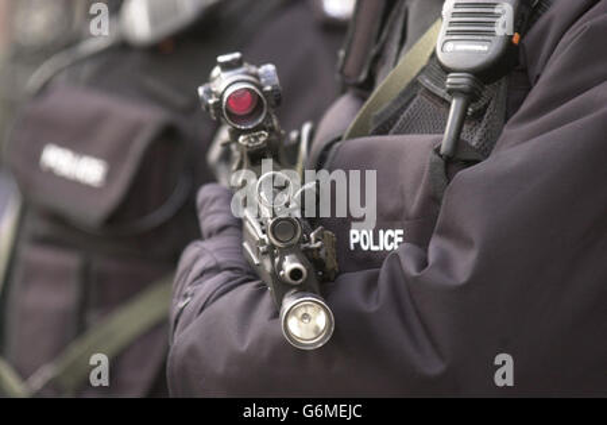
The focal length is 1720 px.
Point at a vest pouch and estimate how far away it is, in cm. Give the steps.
Pixel: (99, 159)
Edges: (12, 134), (188, 188)
Size in pixels = √((188 − 12)² + (188 − 134)²) = 184 px
Real size ≈ 17.9 cm
Depth = focal length × real size ÷ size in pixels = 1720 × 17.9 ÷ 184 = 167.3 cm
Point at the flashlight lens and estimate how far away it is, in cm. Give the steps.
Pixel: (308, 323)
Edges: (308, 294), (308, 348)
Size in pixels = 348 − 294 = 54 px
Real size ≈ 3.3 cm
Depth = focal length × real size ÷ size in pixels = 1720 × 3.3 ÷ 54 = 105.1 cm
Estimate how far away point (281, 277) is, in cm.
106.8
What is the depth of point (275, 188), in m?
1.113
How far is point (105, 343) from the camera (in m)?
1.643
